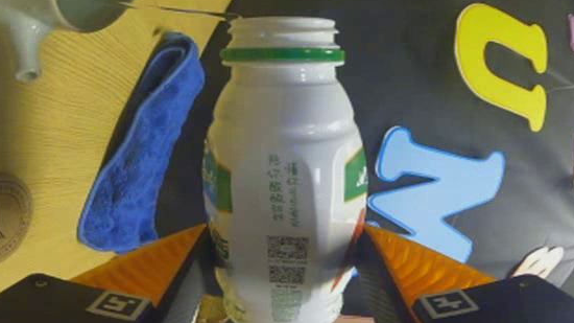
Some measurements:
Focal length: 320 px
[request] Would you say the spot at pixel (415, 134) or the bottle near (285, 175) is farther from the camera?
[reply] The spot at pixel (415, 134)
[request] The spot at pixel (233, 251) is how far from the camera?
[reply] ~4.3 in
[request] Tell me the distance between the camera and the spot at pixel (257, 92).
[reply] ~3.6 in
[request] In terms of distance to the camera, which is greater: the spot at pixel (393, 60) or the spot at pixel (415, 248)?
[reply] The spot at pixel (393, 60)
[request] Depth to the spot at pixel (388, 269), please.
[reply] ~3.8 in
[request] Determine the distance from the spot at pixel (393, 60) to the bottle near (285, 175).
[reply] ~19.0 in
